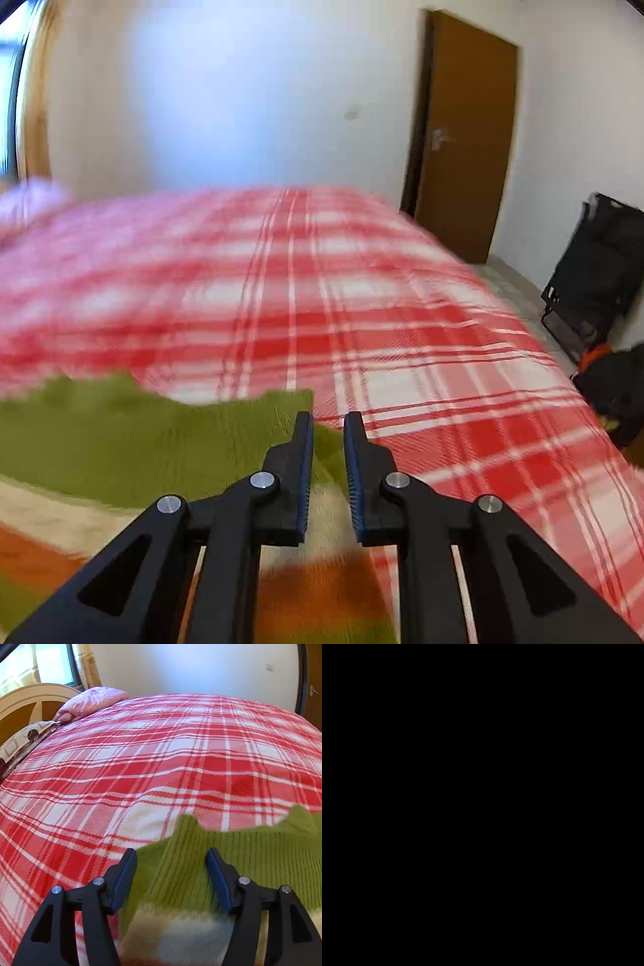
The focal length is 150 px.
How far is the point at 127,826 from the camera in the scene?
0.516 feet

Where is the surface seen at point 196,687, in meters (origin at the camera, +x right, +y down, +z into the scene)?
(0.382, -1.396, 1.365)

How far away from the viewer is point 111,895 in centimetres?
6.6

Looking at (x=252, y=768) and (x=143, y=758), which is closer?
(x=252, y=768)

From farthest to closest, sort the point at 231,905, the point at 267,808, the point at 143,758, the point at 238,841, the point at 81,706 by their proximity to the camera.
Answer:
the point at 81,706 → the point at 143,758 → the point at 267,808 → the point at 238,841 → the point at 231,905

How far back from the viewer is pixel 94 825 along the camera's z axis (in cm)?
16.9

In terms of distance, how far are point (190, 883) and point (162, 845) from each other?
0.042 m

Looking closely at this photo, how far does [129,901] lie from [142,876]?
23 millimetres

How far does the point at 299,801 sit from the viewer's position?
0.139m

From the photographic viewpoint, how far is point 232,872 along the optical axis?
77 millimetres

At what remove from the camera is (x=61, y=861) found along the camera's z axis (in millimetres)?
141

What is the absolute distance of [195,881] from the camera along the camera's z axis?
3.68 inches

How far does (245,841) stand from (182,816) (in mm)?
59

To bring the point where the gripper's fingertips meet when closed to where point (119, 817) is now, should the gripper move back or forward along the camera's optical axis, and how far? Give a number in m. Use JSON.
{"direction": "forward", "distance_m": 0.041}

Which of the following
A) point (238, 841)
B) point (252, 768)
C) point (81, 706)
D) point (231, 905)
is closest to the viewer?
point (231, 905)

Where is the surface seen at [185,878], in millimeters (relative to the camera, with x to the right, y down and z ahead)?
(16, 50, 94)

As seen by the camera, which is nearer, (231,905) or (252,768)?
(231,905)

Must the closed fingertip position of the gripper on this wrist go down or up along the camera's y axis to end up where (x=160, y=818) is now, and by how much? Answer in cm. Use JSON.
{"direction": "up", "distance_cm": 2.8}

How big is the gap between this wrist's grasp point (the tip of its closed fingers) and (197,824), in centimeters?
3.5

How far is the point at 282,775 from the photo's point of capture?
173mm

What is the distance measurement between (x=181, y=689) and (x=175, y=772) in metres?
1.824

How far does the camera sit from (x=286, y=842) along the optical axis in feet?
0.329

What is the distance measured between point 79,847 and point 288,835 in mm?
217

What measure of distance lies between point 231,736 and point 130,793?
23.3 cm

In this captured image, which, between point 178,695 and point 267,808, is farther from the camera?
point 178,695

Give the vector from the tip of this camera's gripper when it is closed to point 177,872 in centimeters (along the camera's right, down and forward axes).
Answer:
(0.2, 0.3, -3.3)

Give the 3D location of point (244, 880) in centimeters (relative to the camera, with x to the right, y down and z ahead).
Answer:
(4.6, 4.1, 6.7)
